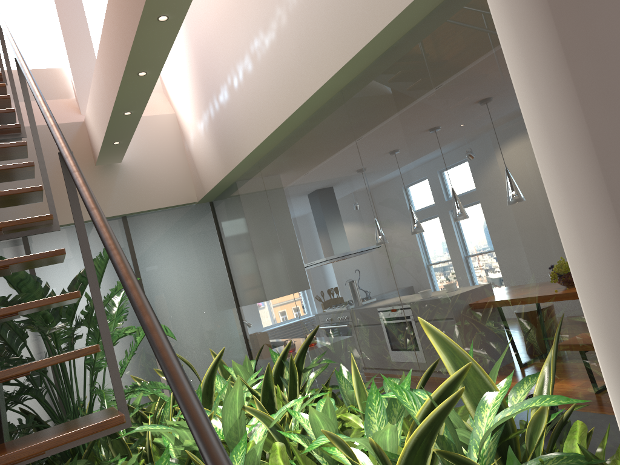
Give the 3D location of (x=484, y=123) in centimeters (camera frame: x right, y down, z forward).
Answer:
(65, -41, 201)

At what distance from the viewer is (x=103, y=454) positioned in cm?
292

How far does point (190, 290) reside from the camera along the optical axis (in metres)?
4.62

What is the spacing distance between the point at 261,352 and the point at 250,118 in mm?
1929

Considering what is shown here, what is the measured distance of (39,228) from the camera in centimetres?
204

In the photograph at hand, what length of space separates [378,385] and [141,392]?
1488 millimetres

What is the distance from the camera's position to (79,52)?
4.55 metres

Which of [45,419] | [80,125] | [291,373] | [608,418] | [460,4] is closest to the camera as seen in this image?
[608,418]

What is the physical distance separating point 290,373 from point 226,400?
64 centimetres

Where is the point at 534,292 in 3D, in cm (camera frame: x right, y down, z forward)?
(82, 22, 196)

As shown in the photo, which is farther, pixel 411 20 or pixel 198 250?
pixel 198 250

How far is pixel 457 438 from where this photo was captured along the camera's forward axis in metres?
1.45

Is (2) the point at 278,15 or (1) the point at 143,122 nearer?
(2) the point at 278,15

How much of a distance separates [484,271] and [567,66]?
62.5 inches

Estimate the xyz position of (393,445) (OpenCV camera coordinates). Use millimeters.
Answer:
(263, 670, 1686)

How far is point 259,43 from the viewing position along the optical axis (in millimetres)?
3128

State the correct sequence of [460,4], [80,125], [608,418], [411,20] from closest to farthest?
1. [608,418]
2. [460,4]
3. [411,20]
4. [80,125]

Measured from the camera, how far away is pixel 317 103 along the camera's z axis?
289 centimetres

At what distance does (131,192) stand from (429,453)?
3.66m

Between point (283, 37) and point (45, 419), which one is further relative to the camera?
point (45, 419)

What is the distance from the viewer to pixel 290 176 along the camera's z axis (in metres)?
3.43

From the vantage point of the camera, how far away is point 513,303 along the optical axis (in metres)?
2.05

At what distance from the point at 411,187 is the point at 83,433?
1708 mm
